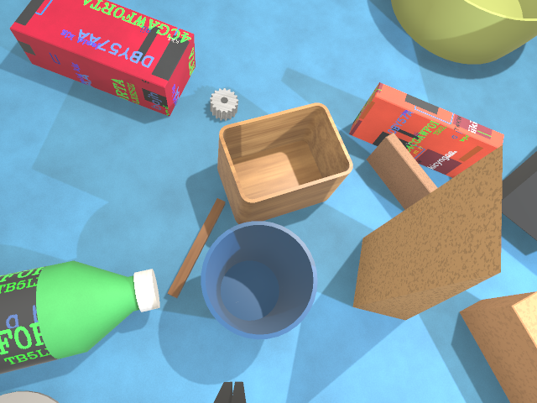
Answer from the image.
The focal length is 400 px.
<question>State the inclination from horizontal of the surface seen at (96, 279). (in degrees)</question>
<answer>44</answer>
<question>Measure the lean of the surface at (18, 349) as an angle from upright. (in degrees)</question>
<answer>47</answer>
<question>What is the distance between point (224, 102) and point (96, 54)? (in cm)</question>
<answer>12.0</answer>
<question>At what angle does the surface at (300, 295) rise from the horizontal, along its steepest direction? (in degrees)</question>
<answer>80</answer>
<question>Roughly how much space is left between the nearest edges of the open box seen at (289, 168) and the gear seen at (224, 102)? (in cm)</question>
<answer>4.0</answer>
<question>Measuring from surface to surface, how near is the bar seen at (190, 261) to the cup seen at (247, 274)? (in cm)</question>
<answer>2.3</answer>
